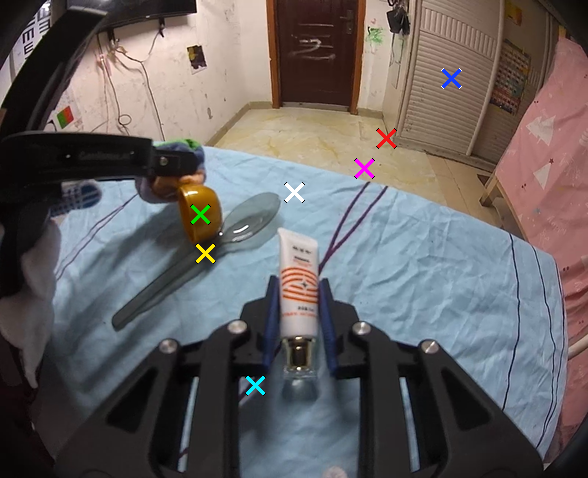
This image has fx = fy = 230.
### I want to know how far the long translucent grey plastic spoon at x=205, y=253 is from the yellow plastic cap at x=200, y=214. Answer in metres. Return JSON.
{"value_m": 0.029}

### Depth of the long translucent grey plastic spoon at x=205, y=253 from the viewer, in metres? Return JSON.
{"value_m": 0.148}

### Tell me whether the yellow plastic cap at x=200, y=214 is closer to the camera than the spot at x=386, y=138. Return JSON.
{"value": true}

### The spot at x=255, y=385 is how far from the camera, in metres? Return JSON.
{"value_m": 0.096}

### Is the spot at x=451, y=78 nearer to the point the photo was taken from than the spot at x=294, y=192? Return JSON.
{"value": false}

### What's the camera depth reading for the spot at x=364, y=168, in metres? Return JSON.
{"value_m": 1.465}

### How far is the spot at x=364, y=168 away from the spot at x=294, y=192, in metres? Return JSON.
{"value_m": 1.416}

